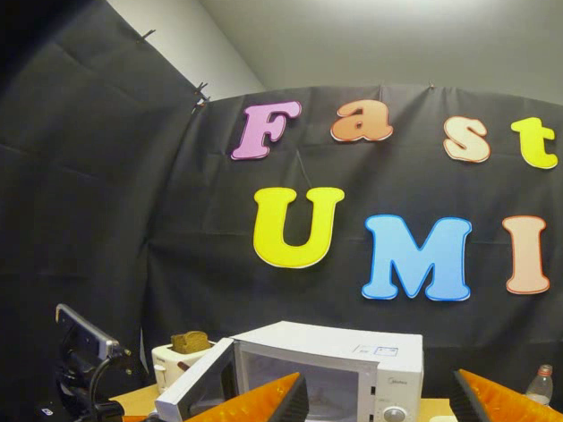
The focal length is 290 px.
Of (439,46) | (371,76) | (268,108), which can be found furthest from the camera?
(371,76)

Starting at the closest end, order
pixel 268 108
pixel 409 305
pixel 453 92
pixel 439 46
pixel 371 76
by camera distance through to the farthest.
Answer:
pixel 409 305 → pixel 453 92 → pixel 268 108 → pixel 439 46 → pixel 371 76

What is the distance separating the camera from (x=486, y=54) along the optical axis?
62.54 inches

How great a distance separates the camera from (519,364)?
52.6cm

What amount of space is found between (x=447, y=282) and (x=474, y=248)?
0.160m

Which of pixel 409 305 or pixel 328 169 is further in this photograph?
pixel 328 169

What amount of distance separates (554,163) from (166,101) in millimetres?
1831

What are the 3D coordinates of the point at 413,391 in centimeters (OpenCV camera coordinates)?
(20.0, 34.5, 35.3)

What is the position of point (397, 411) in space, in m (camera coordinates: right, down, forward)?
(0.173, 0.394, 0.349)

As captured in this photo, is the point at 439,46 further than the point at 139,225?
Yes

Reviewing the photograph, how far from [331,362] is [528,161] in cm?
102.1

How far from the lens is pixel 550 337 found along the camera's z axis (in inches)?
19.70

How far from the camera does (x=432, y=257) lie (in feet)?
2.577

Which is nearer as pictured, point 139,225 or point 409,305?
point 409,305

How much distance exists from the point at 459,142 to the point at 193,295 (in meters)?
1.210

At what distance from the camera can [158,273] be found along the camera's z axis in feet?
3.626

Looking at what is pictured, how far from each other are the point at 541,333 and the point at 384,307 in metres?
0.542

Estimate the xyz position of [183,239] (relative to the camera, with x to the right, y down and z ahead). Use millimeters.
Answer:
(-416, 113, 1145)

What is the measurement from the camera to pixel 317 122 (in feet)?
3.776

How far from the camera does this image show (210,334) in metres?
1.000

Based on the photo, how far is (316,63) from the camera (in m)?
2.453

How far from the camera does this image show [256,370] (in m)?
0.556

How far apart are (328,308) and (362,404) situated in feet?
1.532
